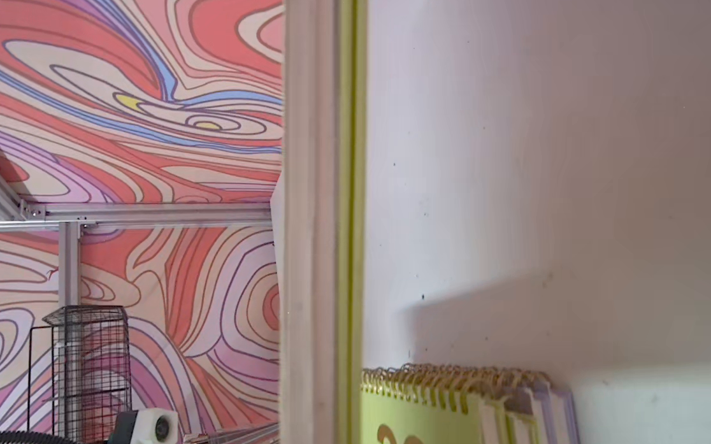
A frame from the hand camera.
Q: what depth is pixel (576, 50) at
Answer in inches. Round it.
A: 8 inches or so.
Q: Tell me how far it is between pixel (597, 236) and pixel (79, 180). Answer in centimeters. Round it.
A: About 78 centimeters.
